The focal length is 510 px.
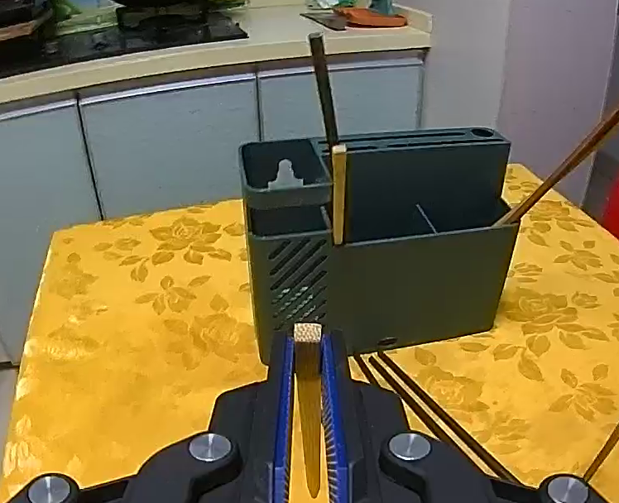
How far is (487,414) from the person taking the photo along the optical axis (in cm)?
36.0

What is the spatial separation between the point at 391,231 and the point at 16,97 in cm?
82.2

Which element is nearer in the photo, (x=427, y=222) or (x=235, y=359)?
(x=427, y=222)

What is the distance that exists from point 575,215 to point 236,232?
1.399ft

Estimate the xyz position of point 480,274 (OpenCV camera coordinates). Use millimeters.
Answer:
(136, 19, 392)

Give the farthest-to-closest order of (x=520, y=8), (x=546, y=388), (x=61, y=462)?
(x=520, y=8) → (x=546, y=388) → (x=61, y=462)

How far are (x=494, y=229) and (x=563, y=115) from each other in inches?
28.69

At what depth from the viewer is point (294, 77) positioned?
1009 millimetres

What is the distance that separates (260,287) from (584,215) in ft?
1.507

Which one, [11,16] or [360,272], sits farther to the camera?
[11,16]

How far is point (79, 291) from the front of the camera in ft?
1.598

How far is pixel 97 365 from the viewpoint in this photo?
0.404 meters

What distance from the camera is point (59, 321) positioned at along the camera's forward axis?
448 mm

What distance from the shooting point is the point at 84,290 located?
1.597 feet

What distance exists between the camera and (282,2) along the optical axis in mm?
1427

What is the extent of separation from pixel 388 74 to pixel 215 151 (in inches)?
16.31

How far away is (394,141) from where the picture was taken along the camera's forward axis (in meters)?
0.376

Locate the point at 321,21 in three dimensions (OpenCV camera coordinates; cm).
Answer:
(3.0, -53.9, 111.7)

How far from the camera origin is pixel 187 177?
1058mm

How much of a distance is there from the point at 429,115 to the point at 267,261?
89.2 centimetres

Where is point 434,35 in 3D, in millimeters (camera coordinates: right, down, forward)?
(274, -466, 1019)

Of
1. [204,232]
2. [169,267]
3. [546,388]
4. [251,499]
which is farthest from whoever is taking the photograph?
[204,232]

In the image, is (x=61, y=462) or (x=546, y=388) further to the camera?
(x=546, y=388)
